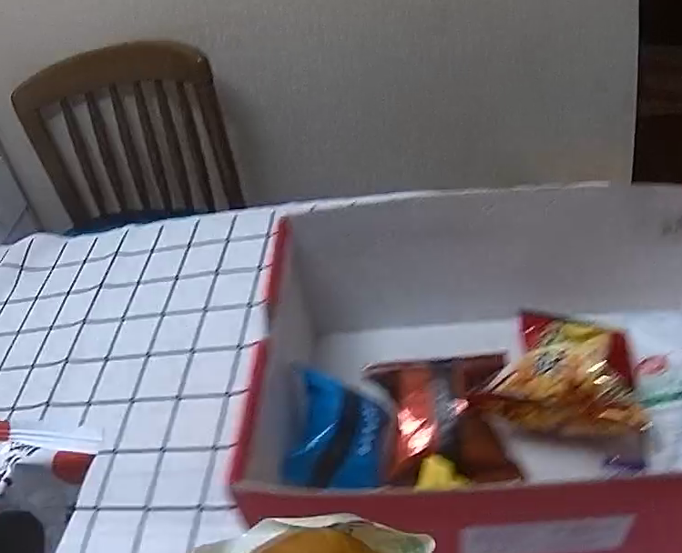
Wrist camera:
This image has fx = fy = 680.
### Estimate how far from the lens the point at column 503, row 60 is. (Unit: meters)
1.216 meters

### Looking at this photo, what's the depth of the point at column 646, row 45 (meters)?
2.650 meters

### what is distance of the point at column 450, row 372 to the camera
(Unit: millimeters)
376 millimeters

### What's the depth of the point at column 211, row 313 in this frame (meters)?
0.545 meters

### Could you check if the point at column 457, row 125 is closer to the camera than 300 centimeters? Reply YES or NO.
YES

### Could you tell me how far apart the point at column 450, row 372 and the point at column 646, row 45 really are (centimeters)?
282.8 centimeters

